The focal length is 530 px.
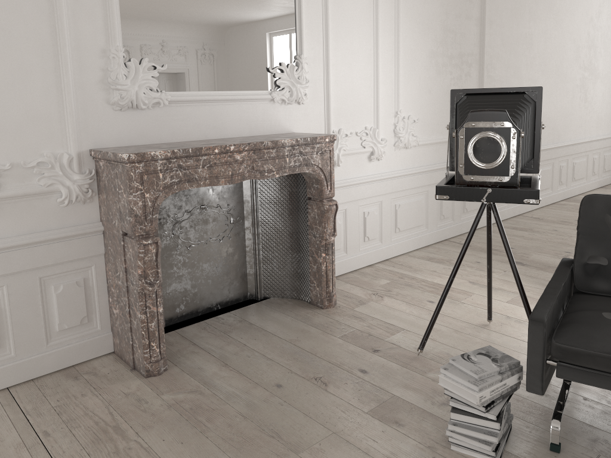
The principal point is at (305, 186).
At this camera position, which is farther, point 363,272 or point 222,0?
point 363,272

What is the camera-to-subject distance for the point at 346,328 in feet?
11.3

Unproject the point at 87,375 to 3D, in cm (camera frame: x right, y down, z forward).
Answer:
(-122, 105, 294)

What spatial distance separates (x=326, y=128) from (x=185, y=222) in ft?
4.48

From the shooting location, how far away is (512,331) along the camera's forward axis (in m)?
3.34

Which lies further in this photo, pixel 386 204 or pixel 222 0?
pixel 386 204

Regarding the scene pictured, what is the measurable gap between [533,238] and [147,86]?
4179mm

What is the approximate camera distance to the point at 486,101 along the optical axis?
9.87 feet

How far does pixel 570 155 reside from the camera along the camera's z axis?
24.3ft

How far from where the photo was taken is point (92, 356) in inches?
123

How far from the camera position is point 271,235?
12.9ft

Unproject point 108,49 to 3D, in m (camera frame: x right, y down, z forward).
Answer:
(-1.12, -0.79, 3.01)

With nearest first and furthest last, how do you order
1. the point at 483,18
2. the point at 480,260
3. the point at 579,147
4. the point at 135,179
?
the point at 135,179 → the point at 480,260 → the point at 483,18 → the point at 579,147

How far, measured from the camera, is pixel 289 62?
3.91 m

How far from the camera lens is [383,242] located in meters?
4.84

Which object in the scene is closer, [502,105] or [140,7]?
[502,105]

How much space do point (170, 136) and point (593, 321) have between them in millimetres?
2508

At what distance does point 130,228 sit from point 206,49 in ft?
4.36

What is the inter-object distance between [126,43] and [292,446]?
234 centimetres

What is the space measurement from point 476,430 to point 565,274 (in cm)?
94

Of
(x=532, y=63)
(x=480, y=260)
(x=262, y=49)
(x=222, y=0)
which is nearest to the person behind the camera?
(x=222, y=0)

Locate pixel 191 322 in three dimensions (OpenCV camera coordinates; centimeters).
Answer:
(-78, 93, 362)

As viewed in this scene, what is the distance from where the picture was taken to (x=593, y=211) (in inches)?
106
